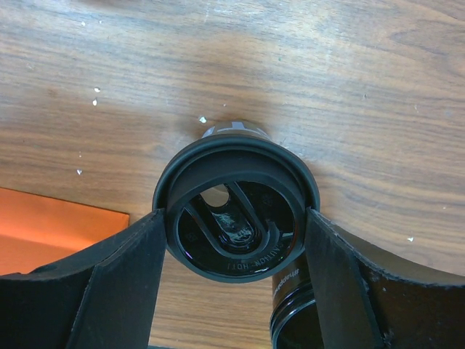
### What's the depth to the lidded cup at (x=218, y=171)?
0.132 m

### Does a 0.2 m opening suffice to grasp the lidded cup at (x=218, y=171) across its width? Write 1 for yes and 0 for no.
1

